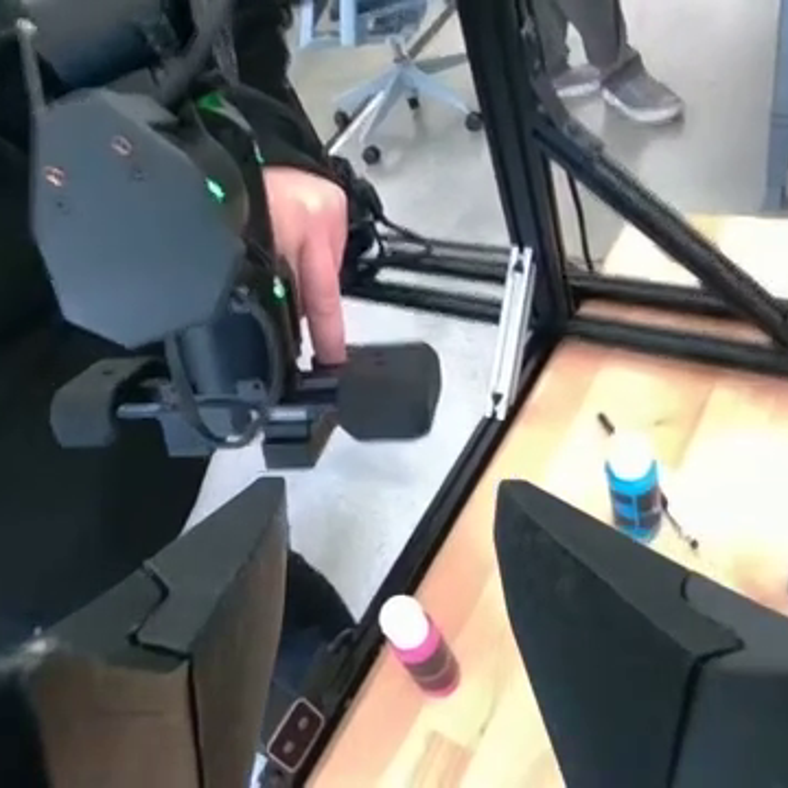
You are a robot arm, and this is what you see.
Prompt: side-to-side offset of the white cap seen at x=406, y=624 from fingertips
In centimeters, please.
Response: Right: 3.6 centimeters

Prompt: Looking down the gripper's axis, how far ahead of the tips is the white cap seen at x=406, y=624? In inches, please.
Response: About 10.6 inches

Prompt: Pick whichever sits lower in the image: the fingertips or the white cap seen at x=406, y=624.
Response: The white cap seen at x=406, y=624

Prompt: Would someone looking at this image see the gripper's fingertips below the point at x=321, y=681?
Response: No

